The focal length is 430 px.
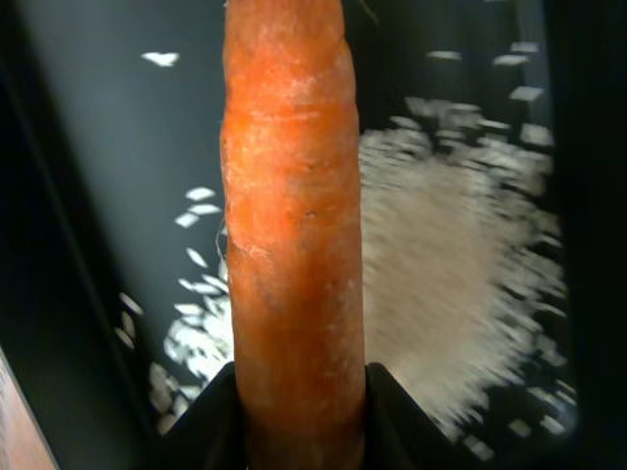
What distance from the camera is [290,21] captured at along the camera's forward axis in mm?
67

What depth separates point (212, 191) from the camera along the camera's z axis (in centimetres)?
13.1

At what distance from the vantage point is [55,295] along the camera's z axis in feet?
0.38

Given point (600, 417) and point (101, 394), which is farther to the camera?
point (600, 417)

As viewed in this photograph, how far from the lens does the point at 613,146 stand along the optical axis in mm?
145

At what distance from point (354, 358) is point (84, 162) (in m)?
0.10

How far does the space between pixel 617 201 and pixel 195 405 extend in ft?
0.50

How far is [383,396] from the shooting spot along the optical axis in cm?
7.6

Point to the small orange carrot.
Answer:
[293,196]

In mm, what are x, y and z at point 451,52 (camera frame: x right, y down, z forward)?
(47, -62, 146)

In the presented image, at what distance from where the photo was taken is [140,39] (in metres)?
0.12

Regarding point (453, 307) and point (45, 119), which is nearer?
point (45, 119)

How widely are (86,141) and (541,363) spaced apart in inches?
7.59

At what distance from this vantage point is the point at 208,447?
60 mm

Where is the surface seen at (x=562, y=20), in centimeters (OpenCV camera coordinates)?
(8.5, -7.4, 14.7)

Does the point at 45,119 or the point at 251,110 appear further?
the point at 45,119

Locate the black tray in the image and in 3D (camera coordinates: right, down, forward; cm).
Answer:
(88, 157), at (-6.5, -2.2, 11.9)

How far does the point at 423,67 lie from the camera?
14.4 cm

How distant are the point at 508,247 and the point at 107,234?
144 mm
